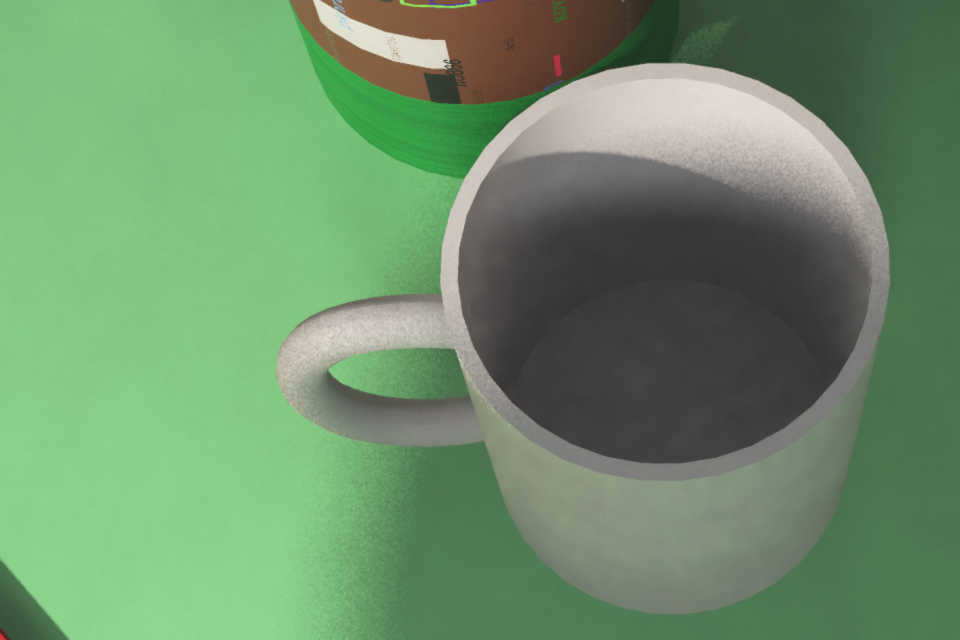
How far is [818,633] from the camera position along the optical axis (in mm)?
454

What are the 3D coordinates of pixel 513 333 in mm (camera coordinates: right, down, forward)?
(7, 3, 454)

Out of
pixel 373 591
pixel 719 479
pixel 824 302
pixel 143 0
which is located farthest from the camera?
pixel 143 0

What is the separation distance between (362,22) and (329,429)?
0.268ft

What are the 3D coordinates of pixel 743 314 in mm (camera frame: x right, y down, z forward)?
(57, -1, 475)

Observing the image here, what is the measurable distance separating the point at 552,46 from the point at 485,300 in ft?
0.194

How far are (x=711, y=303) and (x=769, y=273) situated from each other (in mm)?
24

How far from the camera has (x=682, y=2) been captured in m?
0.507

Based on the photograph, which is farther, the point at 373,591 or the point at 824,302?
the point at 373,591

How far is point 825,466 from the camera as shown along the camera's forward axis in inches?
15.66

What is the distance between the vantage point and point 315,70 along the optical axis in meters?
0.504

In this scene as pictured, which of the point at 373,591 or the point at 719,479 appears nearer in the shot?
the point at 719,479

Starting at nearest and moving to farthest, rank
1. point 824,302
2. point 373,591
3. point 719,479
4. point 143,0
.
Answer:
point 719,479 → point 824,302 → point 373,591 → point 143,0

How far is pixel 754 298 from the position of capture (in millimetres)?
474

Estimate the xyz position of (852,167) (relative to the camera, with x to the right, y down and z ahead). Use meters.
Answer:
(0.064, -0.026, 0.376)

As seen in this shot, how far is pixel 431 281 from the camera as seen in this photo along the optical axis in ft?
1.604

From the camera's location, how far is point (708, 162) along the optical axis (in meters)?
0.417

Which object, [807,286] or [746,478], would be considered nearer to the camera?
[746,478]

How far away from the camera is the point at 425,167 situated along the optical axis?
496 millimetres

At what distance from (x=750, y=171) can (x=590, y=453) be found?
0.078m

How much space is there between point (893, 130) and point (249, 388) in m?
0.156

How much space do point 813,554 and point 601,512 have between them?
88 millimetres

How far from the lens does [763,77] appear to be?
19.62 inches
